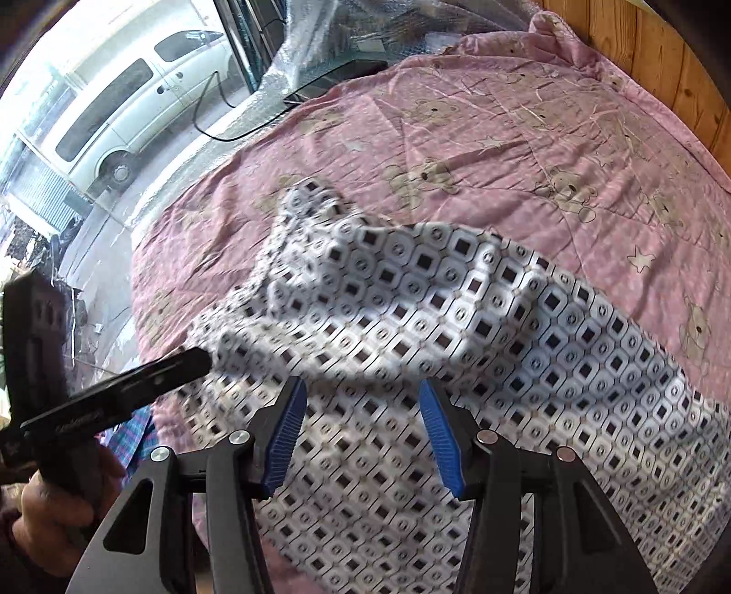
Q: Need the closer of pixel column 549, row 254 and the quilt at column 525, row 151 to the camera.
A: Pixel column 549, row 254
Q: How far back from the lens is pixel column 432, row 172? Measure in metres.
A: Roughly 0.275 m
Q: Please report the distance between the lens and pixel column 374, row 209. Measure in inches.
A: Roughly 10.7 in
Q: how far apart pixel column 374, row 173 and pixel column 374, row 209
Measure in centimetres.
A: Roughly 6.2 cm
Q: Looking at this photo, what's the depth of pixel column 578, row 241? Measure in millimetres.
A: Roughly 202 mm
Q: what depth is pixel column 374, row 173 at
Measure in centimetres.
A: Roughly 29.8 cm
